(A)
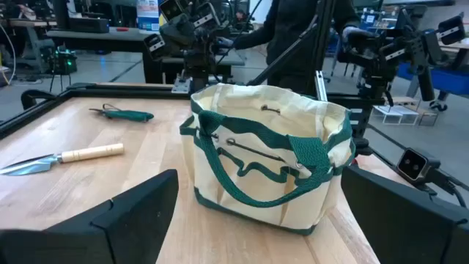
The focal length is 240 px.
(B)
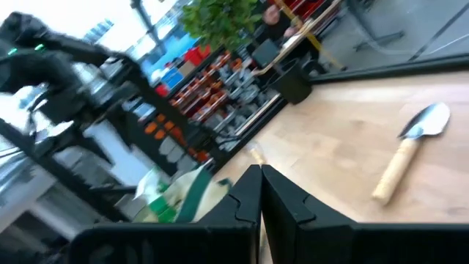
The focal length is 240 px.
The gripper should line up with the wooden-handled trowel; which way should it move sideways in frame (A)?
Left
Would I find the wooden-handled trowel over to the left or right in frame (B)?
Right
